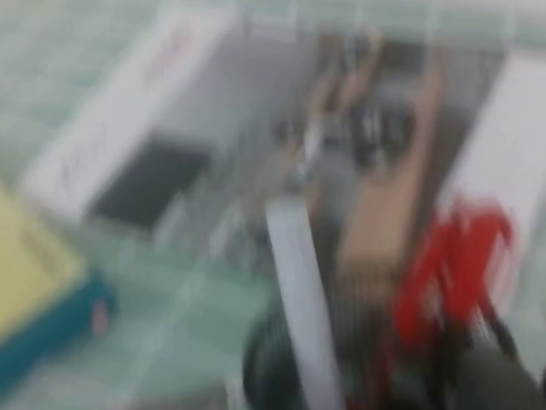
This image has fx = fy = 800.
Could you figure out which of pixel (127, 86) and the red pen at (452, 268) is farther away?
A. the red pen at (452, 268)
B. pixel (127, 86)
B
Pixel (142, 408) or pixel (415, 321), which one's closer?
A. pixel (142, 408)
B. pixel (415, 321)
B
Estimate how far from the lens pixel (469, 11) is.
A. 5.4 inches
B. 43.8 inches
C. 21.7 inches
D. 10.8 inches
C
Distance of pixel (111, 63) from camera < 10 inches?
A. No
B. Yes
A
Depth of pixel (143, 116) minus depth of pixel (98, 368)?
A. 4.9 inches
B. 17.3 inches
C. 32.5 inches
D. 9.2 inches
A
